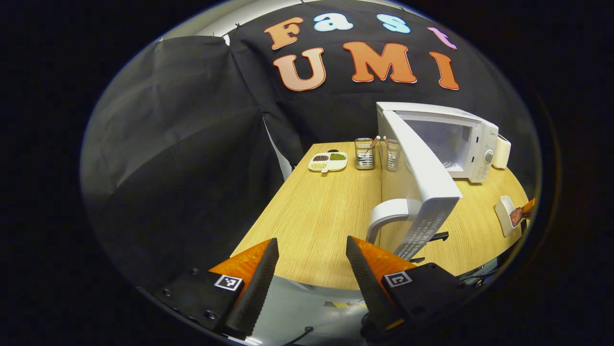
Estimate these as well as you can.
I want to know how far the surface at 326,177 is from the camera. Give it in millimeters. Roughly 571 mm.
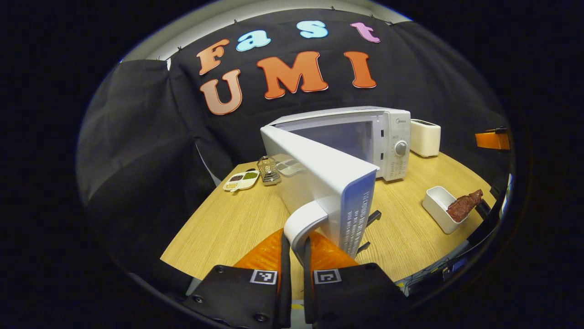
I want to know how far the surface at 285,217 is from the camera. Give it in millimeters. Roughly 371 mm.
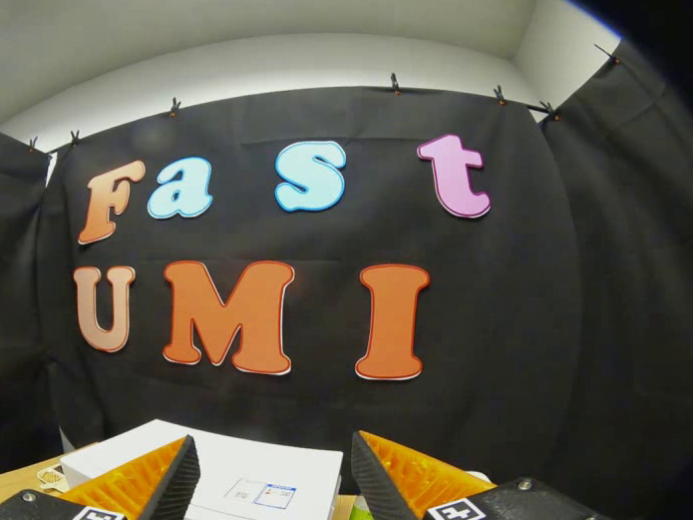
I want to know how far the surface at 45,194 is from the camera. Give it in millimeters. Roughly 771 mm.
